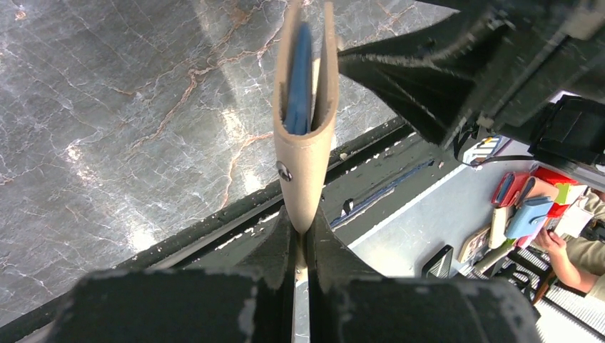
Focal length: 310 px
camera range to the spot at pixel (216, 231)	26.7 cm
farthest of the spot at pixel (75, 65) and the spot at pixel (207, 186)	The spot at pixel (207, 186)
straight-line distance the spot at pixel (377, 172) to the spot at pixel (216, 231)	19.2 cm
